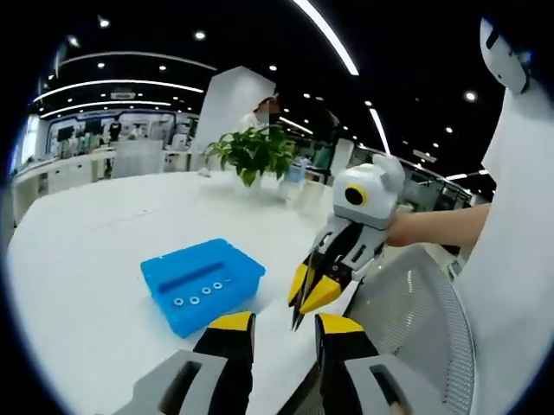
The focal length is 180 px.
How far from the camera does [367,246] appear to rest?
7.47 inches

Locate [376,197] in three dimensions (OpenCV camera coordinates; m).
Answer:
(0.095, -0.029, 0.176)

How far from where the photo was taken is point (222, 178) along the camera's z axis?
1057 mm

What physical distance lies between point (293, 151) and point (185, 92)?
4.71 m

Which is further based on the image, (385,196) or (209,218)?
(209,218)

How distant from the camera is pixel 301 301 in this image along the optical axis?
177 millimetres

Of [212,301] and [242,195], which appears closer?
[212,301]

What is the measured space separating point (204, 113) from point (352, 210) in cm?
376.3

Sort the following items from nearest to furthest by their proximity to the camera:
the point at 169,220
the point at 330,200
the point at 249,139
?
the point at 169,220, the point at 249,139, the point at 330,200

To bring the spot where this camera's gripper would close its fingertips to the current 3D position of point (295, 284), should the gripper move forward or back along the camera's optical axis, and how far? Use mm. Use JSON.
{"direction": "forward", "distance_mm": 79}

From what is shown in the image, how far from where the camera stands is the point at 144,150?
1.07 metres

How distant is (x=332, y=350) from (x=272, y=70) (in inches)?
152.12

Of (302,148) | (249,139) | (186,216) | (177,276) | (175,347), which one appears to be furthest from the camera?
(302,148)

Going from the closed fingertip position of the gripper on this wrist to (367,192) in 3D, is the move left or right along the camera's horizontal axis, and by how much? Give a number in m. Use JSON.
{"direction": "right", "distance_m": 0.081}

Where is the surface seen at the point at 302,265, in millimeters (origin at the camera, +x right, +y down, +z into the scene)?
(19, 48, 208)

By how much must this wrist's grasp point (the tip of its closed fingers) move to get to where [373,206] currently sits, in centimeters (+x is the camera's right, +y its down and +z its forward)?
(9.0, -7.9, 6.5)

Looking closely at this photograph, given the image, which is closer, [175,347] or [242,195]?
[175,347]

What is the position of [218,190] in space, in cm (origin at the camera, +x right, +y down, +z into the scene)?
(-31.9, -16.2, 80.4)

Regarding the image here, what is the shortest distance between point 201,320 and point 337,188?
0.24 meters

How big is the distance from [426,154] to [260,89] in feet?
14.17

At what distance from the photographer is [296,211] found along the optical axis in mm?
771

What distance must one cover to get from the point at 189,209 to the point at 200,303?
39.6 cm

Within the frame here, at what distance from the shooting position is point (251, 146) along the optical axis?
0.66 m

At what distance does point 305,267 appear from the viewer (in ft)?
0.67

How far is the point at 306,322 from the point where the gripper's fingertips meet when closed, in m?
0.18

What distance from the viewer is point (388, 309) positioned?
0.24m

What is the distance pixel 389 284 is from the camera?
286 mm
